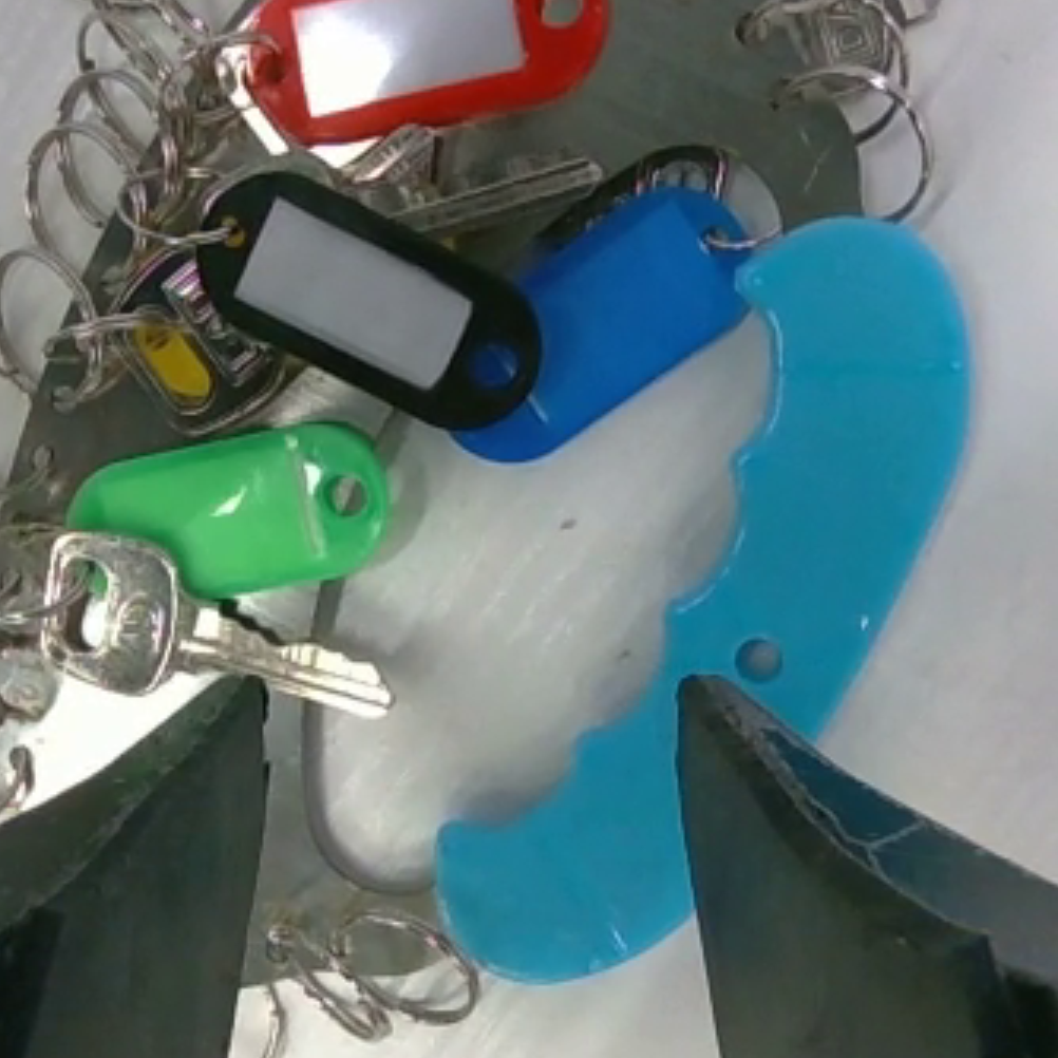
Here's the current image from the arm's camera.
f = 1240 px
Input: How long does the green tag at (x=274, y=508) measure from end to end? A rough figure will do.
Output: Approx. 4cm.
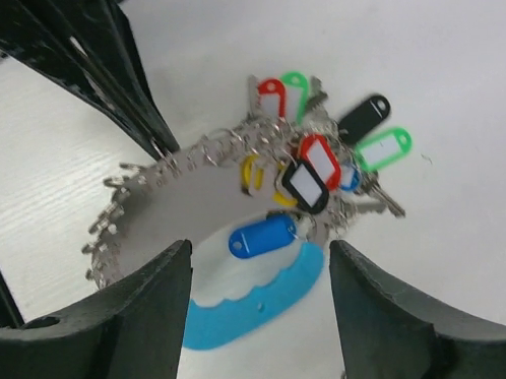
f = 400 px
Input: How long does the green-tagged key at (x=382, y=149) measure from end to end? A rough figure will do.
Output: Approx. 5cm.
